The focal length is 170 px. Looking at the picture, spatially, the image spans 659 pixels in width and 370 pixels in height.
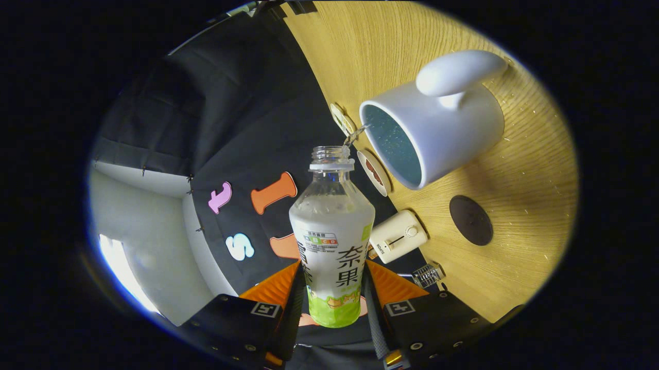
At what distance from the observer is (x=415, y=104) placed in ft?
0.27

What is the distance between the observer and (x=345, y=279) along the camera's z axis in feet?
0.35

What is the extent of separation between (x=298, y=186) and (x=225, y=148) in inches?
30.99

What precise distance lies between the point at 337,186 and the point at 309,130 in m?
0.91

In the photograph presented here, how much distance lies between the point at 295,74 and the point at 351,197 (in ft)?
3.70

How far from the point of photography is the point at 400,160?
13.4 centimetres

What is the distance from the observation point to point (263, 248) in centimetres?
86.0

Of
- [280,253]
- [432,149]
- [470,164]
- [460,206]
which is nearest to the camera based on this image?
[432,149]

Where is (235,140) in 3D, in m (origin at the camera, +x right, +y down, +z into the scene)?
(-0.750, -0.445, 1.061)

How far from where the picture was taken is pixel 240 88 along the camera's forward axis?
76.2 centimetres

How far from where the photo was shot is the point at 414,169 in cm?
12.3

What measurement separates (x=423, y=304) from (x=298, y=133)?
39.72 inches

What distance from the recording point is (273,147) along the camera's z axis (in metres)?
0.95

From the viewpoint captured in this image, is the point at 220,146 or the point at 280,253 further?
the point at 220,146

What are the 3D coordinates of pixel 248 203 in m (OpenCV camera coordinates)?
(-0.522, 0.080, 0.938)

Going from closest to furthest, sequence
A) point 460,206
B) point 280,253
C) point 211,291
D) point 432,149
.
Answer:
point 432,149 < point 460,206 < point 280,253 < point 211,291

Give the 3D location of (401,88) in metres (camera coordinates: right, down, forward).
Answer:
(0.049, -0.086, 0.093)

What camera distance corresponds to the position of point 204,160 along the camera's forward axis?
3.726 ft

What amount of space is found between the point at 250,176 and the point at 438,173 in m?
1.06

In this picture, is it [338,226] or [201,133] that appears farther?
[201,133]

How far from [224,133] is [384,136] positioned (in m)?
1.33

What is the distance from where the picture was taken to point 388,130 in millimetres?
129
